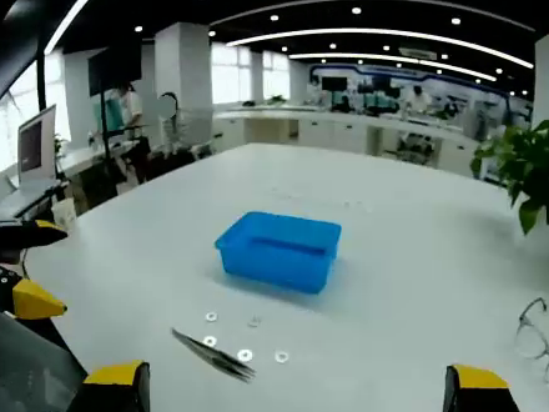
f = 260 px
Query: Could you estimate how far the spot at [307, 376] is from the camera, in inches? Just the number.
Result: 8.9
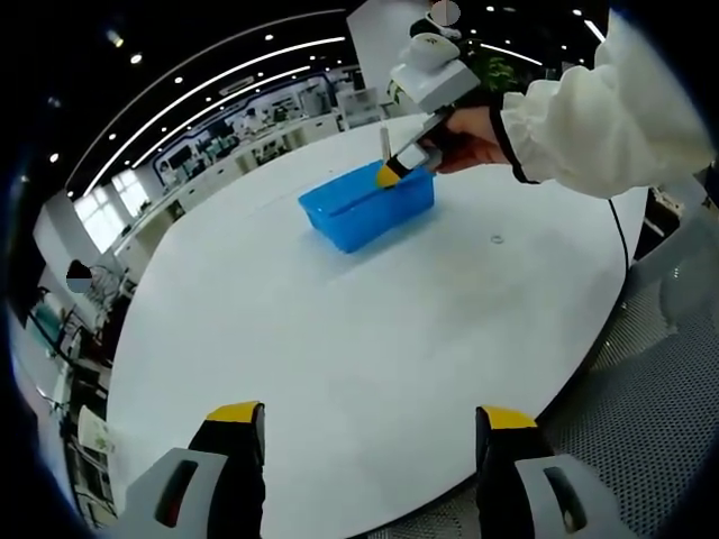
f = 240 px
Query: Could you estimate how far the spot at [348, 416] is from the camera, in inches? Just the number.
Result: 6.3
